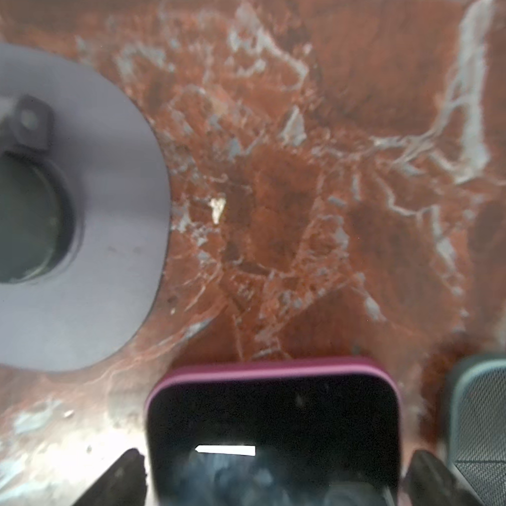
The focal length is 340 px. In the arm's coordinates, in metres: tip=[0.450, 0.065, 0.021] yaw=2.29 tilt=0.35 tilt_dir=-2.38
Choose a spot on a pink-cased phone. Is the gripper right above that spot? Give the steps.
Pink-cased phone: at (272, 411)
Where the gripper would land: (268, 459)
Offset right in the image ≈ 0.001 m
Offset up in the image ≈ 0.015 m
Image right, in the arm's axes = (cos(yaw), sin(yaw)) = (cos(2.29), sin(2.29)) = (-0.659, 0.752)
Image up, in the arm's axes = (-sin(yaw), cos(yaw)) = (-0.752, -0.659)
Move = offset right × image right + offset up × image up = 0.001 × (-0.659, 0.752) + 0.015 × (-0.752, -0.659) = (-0.012, -0.009) m
Goal = tip + move = (0.450, 0.065) + (-0.012, -0.009) = (0.438, 0.056) m
Length of the move = √((-0.012)² + (-0.009)²) = 0.015 m
Lined up (within 0.02 m)? 0.015 < 0.02, so yes
